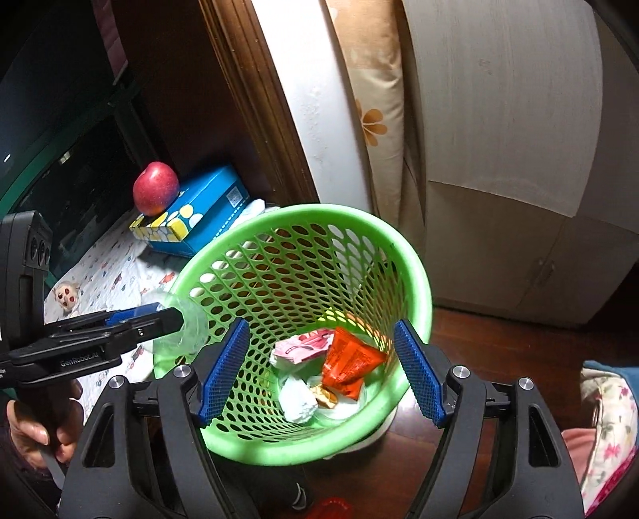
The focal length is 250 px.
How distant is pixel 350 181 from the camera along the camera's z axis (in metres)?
0.642

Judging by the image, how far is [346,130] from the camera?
0.565m

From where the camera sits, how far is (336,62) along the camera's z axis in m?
0.448

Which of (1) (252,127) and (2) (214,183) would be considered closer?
(1) (252,127)

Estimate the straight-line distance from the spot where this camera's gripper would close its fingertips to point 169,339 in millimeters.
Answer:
120

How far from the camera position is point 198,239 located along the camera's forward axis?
1.115ft

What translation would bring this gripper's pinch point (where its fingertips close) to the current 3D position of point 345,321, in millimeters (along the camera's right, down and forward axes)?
(39, 72, 279)

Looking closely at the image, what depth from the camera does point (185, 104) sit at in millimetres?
316

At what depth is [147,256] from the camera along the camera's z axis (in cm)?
45.0

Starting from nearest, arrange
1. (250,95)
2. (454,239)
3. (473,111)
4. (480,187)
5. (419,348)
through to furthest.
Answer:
(419,348), (250,95), (473,111), (480,187), (454,239)

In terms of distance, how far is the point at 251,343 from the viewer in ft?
1.173

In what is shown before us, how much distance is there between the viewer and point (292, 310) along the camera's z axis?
39.3 cm

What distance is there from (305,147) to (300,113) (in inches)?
2.73

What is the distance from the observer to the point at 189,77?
0.873 ft

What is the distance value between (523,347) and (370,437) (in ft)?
2.074

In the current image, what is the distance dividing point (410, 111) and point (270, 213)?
1.677 ft

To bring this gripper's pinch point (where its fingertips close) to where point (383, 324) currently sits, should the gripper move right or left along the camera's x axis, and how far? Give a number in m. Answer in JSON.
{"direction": "right", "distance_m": 0.080}

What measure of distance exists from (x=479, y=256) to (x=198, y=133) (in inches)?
27.03

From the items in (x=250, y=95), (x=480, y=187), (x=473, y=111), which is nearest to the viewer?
(x=250, y=95)

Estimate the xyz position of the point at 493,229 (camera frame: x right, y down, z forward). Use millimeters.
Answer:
(393, -65, 463)

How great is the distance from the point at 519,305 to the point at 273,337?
71.5cm

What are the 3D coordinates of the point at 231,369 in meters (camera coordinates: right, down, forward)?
(-0.037, 0.046, 0.089)

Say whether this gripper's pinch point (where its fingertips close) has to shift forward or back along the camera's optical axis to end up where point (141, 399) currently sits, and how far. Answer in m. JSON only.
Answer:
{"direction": "back", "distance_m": 0.070}

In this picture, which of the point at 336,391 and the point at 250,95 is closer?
the point at 250,95

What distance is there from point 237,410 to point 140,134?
3.255 feet

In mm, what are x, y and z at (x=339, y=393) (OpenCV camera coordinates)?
(26, 200, 325)

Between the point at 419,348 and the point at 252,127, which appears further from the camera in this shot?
the point at 252,127
